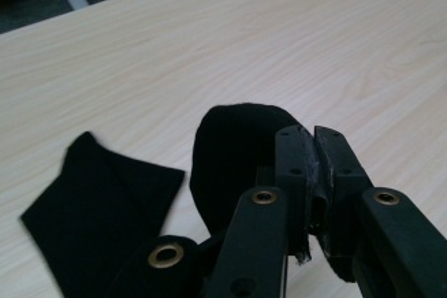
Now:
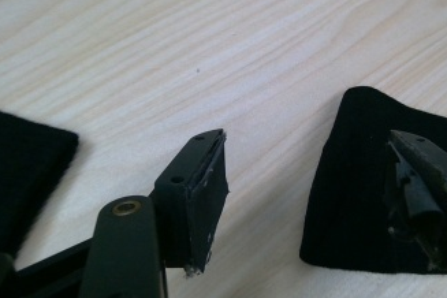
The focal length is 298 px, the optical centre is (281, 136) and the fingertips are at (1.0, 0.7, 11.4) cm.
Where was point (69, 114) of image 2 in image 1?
[185, 159]
